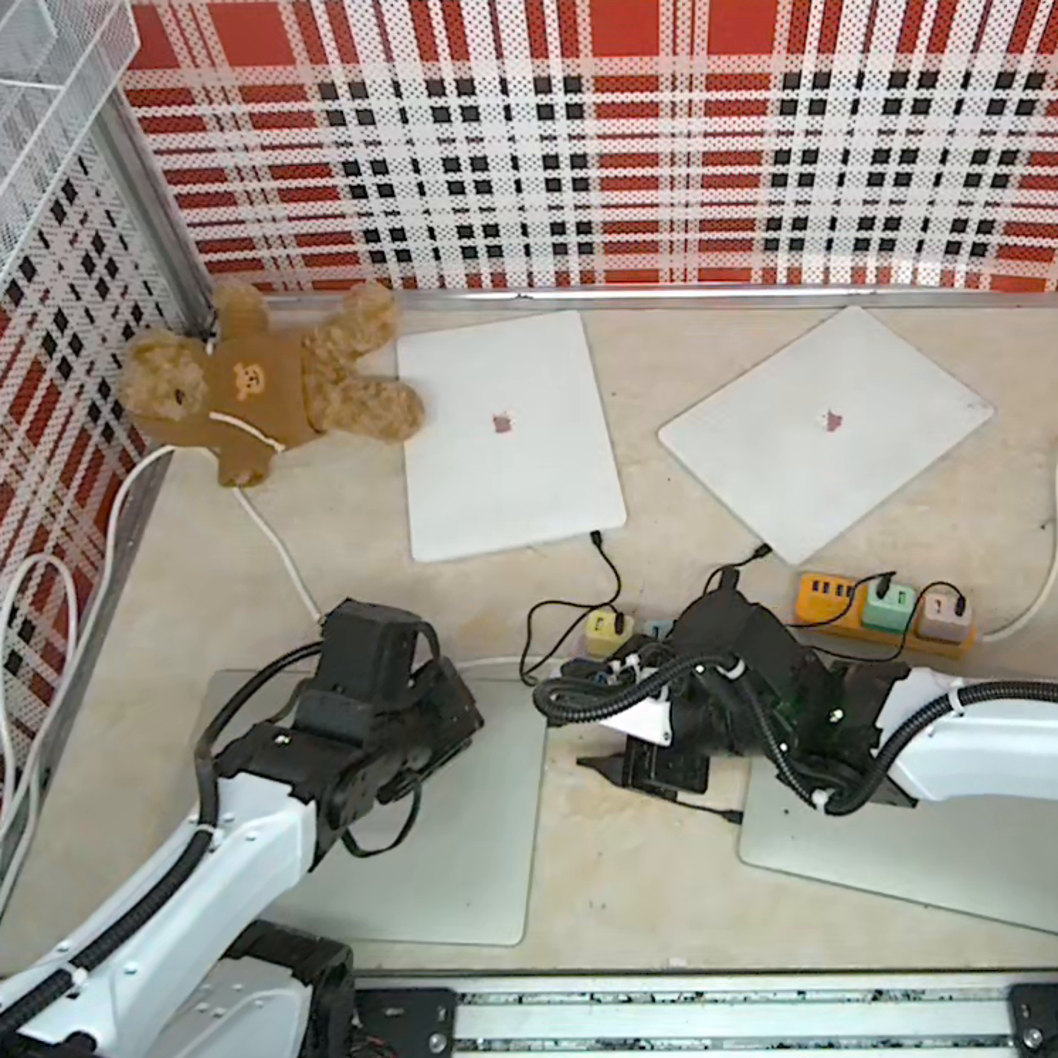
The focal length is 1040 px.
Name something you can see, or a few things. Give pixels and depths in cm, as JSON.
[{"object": "brown teddy bear", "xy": [247, 389], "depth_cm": 104.7}]
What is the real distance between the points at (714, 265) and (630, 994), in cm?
79.2
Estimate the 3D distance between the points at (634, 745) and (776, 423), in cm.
46.4
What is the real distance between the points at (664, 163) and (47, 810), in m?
0.846
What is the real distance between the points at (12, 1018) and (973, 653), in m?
0.739
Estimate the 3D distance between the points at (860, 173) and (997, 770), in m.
0.770
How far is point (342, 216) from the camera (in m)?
1.197
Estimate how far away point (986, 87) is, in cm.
107.7
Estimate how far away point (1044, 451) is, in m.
1.095
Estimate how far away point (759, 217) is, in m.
1.220
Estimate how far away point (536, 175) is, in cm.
116.1
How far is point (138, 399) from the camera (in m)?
1.040
